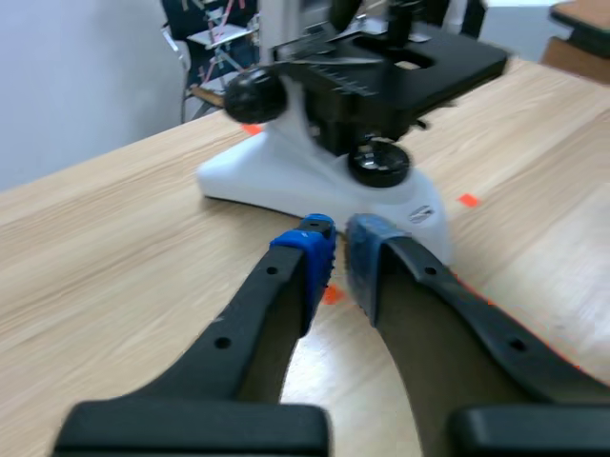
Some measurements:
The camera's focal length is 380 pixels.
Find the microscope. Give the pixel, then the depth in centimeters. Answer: 335,143, 36.9 cm
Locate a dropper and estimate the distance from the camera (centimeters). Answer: not in this picture
